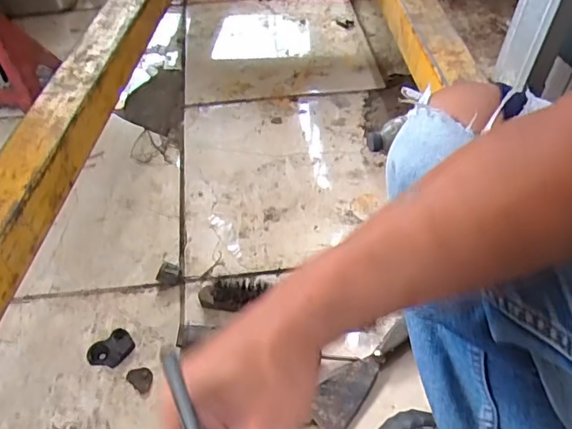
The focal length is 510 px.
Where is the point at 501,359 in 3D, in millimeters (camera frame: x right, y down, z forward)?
(155, 104, 366)

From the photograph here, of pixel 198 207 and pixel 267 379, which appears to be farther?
pixel 198 207

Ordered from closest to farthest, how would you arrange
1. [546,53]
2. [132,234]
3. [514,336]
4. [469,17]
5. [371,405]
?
[514,336] → [371,405] → [546,53] → [132,234] → [469,17]

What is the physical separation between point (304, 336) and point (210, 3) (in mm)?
1069

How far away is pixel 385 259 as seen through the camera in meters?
0.271

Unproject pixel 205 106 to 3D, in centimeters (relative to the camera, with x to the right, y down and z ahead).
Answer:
(-15.2, -20.3, 95.9)

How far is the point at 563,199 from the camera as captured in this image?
267 millimetres

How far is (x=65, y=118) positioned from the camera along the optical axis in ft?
2.218

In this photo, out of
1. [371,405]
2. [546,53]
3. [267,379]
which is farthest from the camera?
[546,53]

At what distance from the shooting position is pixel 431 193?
0.282 meters

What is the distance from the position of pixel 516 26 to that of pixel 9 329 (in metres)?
0.781

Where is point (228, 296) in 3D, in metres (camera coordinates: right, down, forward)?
(-0.077, 0.110, 0.680)

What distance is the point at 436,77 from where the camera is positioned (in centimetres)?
76.6

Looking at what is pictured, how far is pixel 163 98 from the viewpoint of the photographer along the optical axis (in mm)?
975

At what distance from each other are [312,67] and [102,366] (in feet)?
2.363

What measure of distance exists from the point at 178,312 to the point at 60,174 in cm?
23.7

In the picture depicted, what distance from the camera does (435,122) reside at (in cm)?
36.3

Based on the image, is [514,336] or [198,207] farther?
[198,207]

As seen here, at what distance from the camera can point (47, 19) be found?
1.079 metres

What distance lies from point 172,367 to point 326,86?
862 mm

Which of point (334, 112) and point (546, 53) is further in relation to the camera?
point (334, 112)

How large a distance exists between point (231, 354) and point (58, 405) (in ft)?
1.463

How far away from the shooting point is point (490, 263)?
0.919 feet
